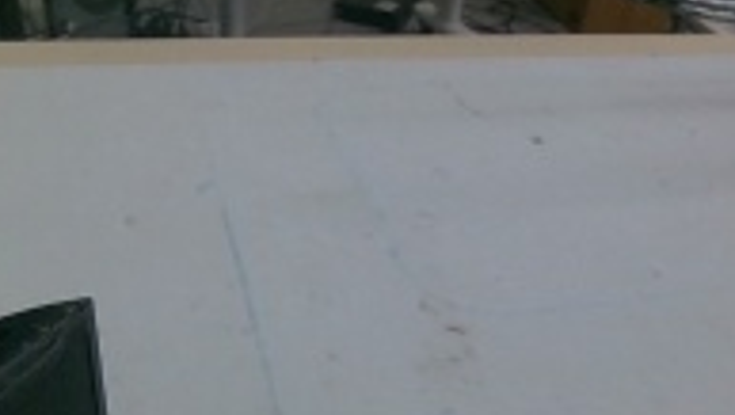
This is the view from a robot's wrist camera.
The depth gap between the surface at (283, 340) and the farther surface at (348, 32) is 1981 mm.
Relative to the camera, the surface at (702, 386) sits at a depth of 242 mm.
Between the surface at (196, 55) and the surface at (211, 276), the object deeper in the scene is the surface at (196, 55).
